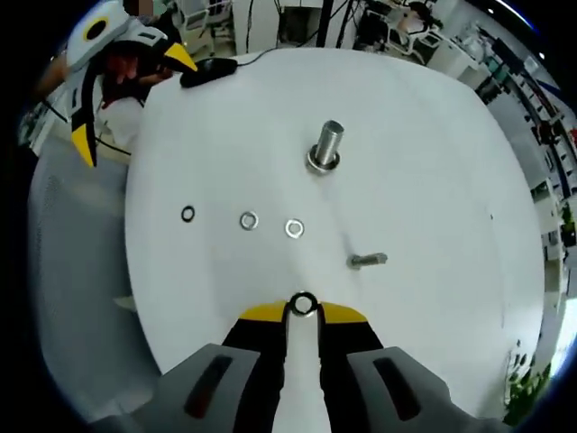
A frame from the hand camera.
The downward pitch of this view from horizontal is 74 deg.
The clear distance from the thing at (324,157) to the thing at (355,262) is 0.090 m.
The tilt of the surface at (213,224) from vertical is 90 deg.
